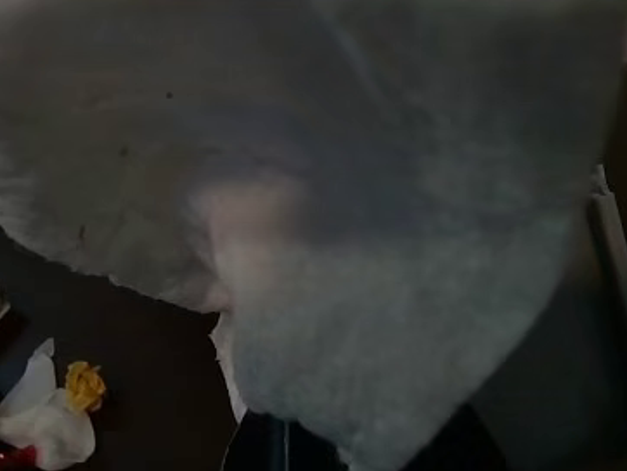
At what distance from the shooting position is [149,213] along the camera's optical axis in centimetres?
7.5

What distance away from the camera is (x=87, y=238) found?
0.074 meters

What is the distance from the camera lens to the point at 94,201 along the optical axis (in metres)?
0.072

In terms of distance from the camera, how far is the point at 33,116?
0.063 meters

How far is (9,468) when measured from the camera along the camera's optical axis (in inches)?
16.07

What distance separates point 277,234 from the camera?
71 millimetres

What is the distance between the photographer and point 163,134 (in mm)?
70

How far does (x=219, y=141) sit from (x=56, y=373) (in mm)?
434

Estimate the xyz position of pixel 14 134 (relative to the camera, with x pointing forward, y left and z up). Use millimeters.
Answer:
(64, 28, 9)

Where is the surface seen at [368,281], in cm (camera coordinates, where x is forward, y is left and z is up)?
(6.8, -0.5, -0.4)

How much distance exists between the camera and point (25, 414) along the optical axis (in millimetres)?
427

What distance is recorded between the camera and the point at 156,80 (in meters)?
0.065

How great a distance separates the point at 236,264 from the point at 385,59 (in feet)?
0.083

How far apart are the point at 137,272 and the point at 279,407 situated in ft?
0.073

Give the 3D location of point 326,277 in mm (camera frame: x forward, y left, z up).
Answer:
(68, -1, -4)
